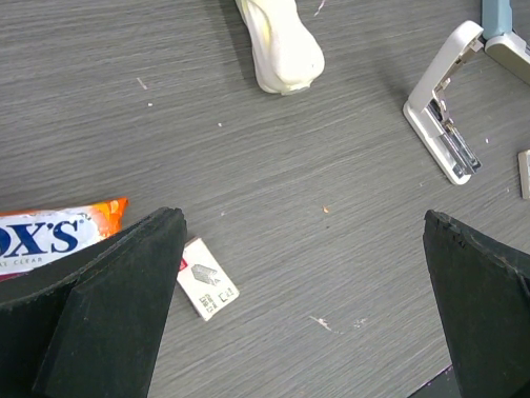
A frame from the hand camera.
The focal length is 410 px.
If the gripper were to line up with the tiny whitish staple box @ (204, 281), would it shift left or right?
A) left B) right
A
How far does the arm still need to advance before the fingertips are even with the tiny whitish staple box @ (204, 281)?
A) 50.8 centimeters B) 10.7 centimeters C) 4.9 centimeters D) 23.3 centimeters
C
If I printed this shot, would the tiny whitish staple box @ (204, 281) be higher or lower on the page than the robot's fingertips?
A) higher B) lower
B
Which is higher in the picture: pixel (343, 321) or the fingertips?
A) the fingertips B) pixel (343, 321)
A
